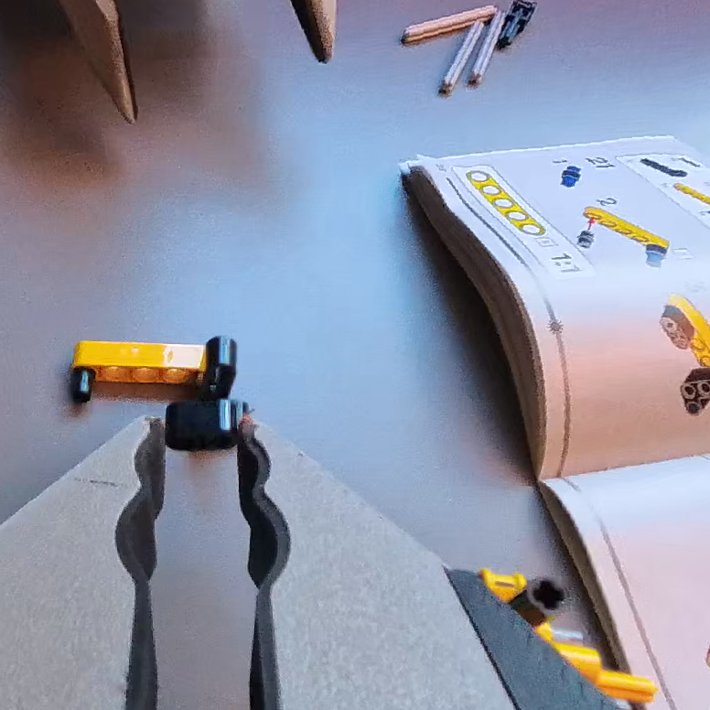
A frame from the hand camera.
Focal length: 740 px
Give me the depth of the yellow beam seen at (145, 364).
A. 121 mm
B. 188 mm
C. 78 mm
D. 50 mm
Answer: B
What is the depth value of the open instruction booklet seen at (658, 340)?
A. 103 mm
B. 209 mm
Answer: B
how far is the open instruction booklet seen at (658, 340) from the yellow beam seen at (145, 364) in real life
A. 91 mm
B. 45 mm
C. 130 mm
D. 64 mm
Answer: C
What's the depth to point (259, 554)?
A. 193 mm
B. 115 mm
Answer: B
Give me the range from the camera to point (571, 476).
A. 373 mm
B. 204 mm
Answer: B
Camera-to-point (10, 223) range?
A. 219 mm
B. 125 mm
Answer: A
